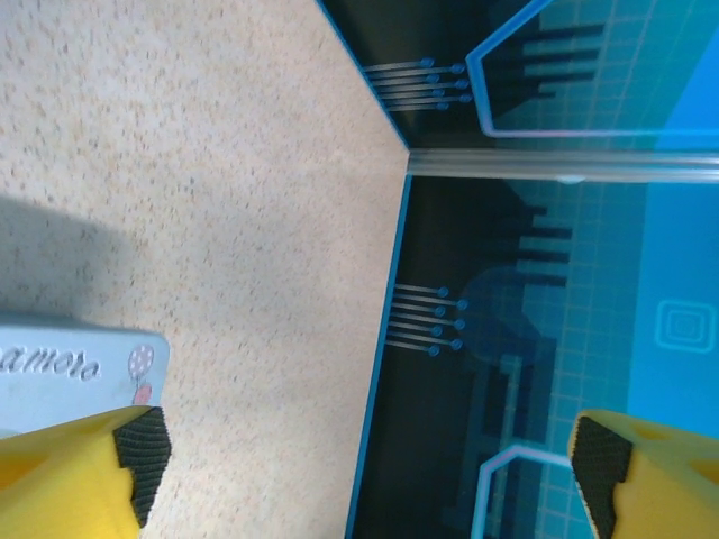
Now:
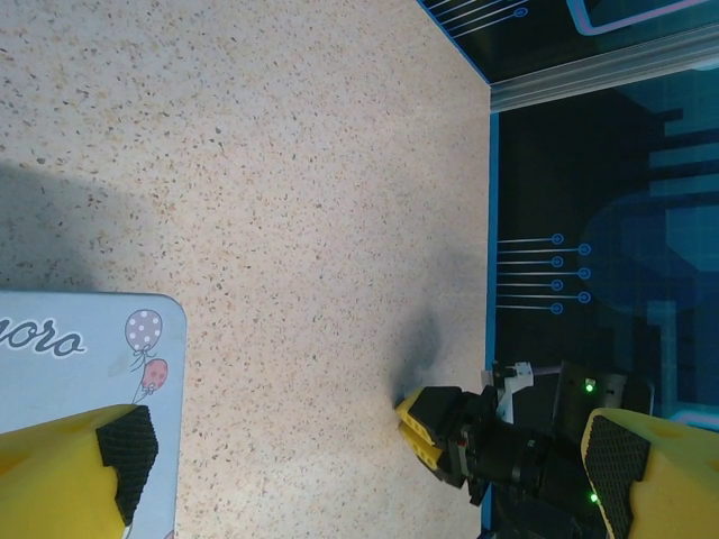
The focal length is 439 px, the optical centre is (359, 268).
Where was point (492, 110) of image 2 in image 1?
[407, 172]
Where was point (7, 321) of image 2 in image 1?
[55, 352]
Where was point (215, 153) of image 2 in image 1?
[186, 199]
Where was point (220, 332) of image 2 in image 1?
hidden
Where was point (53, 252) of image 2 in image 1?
[46, 277]
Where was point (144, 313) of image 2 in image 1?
[143, 348]
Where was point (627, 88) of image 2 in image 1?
[512, 181]
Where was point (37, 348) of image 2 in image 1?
[70, 374]
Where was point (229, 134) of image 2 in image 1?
[200, 184]
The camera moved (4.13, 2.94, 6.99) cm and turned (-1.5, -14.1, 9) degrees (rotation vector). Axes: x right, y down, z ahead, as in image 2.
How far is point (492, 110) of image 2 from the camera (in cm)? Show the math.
In image 1: (407, 172)
Lens distortion: small
With the camera's turn undone = (407, 172) rotated by (1.5, 14.1, -9) degrees = (504, 139)
Disparity in y = 139 - 110 = 29 px
Pixels from centre = 139 - 268 = -129 px
Depth = (focal length * move down - pixels from centre * move ahead) / disparity = (439 * 2.94 - (-129) * 6.99) / 29 = (1290.66 - (-901.71)) / 29 = 2192.37 / 29 = 75.6 cm
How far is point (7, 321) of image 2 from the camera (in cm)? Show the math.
In image 1: (55, 352)
Lens distortion: small
With the camera's turn undone = (55, 352) rotated by (1.5, 14.1, -9) degrees = (208, 364)
Disparity in x = 208 - 7 = 201 px
Pixels from centre = 208 - 359 = -151 px
Depth = (focal length * move right - pixels from centre * move ahead) / disparity = (439 * 4.13 - (-151) * 6.99) / 201 = (1813.07 - (-1055.49)) / 201 = 2868.56 / 201 = 14.3 cm
